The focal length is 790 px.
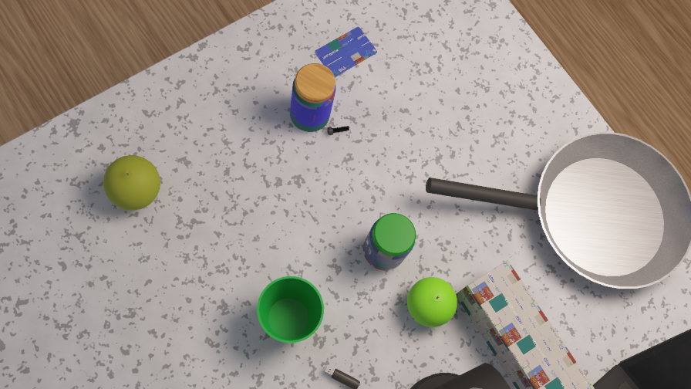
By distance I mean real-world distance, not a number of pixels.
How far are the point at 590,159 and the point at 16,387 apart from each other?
885 millimetres

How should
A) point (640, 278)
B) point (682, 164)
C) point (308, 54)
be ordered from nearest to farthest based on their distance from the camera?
point (640, 278)
point (308, 54)
point (682, 164)

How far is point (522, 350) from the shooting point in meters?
1.045

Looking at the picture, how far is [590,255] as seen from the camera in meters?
1.167

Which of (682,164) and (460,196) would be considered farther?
(682,164)

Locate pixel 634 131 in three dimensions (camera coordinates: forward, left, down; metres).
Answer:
(2.309, -0.849, -0.185)

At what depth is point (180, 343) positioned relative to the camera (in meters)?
1.066

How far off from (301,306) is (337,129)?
27.1cm

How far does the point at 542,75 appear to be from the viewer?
4.119ft

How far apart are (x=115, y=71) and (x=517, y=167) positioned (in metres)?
1.369

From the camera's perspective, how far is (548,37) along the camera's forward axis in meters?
2.375

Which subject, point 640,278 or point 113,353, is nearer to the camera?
point 113,353

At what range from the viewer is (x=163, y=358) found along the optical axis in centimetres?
105.7

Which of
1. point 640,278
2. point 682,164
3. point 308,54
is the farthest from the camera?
point 682,164

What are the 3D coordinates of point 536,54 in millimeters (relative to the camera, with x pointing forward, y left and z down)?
(1266, -308, -226)

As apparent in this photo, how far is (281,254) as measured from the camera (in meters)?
1.119

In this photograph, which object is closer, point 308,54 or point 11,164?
point 11,164

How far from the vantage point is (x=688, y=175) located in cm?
228.5

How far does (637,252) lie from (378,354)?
424 millimetres

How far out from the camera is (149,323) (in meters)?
1.069

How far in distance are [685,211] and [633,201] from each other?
7.5 cm

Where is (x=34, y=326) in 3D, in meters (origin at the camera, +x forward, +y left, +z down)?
(1.052, 0.417, 0.176)

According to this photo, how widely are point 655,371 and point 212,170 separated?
26.77 inches
